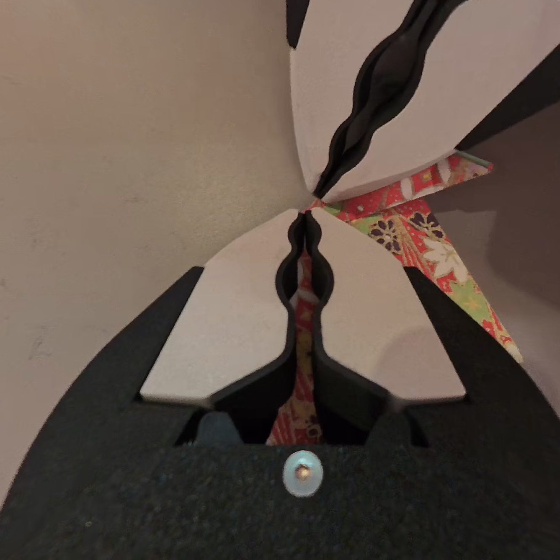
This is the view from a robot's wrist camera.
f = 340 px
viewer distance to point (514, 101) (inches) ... 3
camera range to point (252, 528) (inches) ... 2
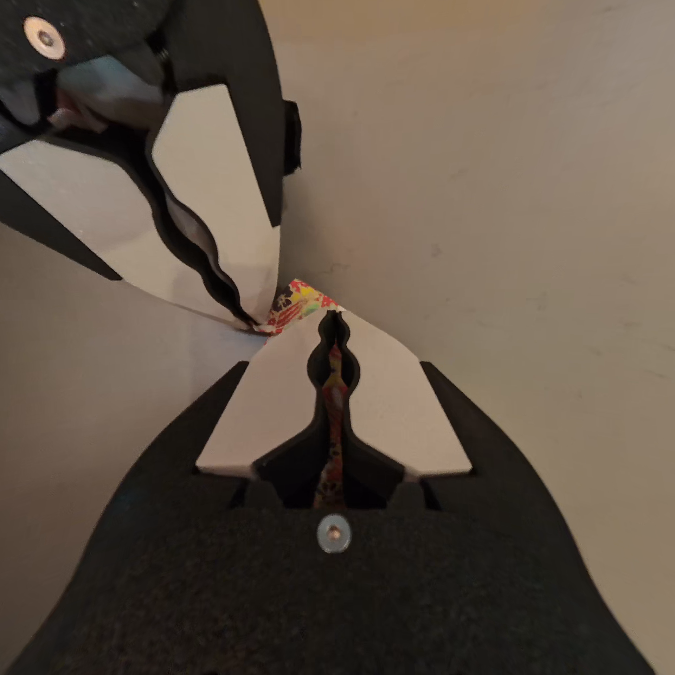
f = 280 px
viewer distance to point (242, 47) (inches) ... 3
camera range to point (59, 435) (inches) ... 6
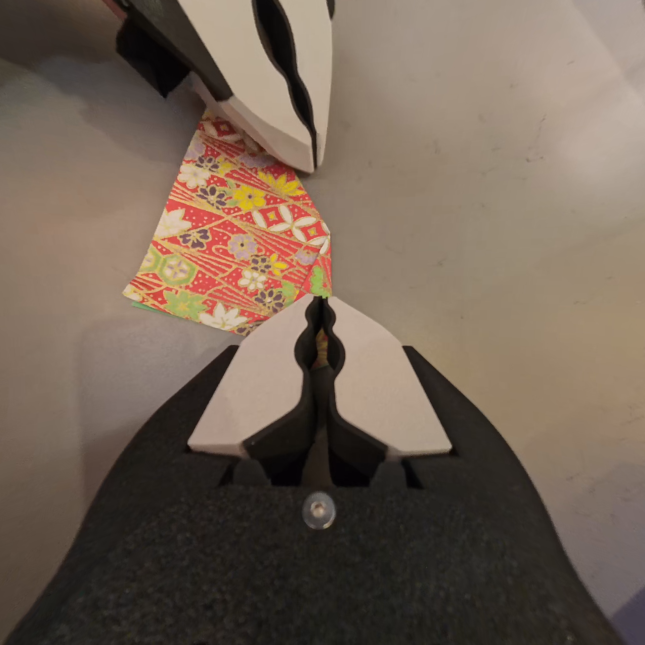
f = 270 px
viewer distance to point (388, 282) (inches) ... 6
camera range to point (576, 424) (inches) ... 6
